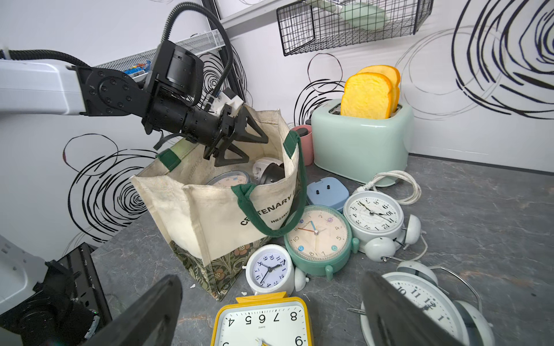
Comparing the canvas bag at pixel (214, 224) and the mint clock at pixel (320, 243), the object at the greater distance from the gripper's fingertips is the mint clock.
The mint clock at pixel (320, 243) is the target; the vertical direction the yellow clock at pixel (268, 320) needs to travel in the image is up.
